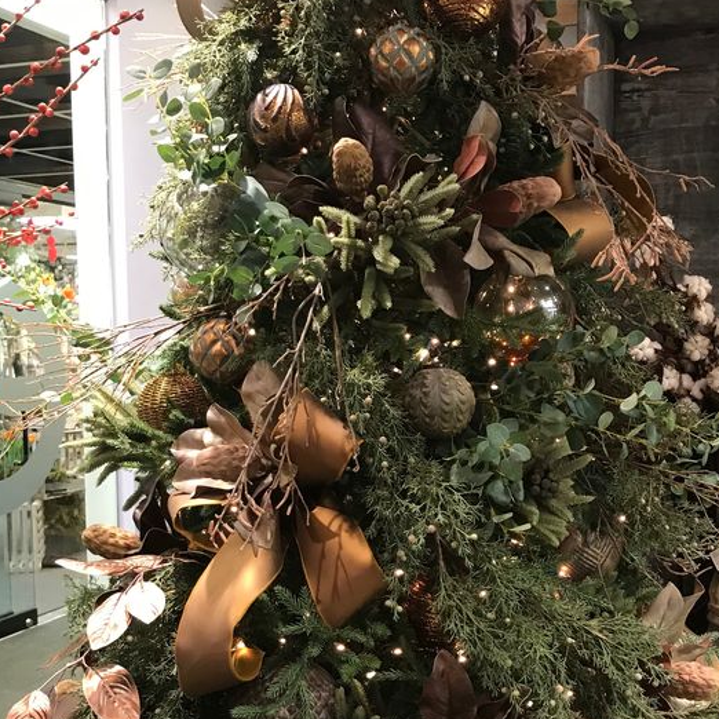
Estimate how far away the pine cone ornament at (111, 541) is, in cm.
87.8
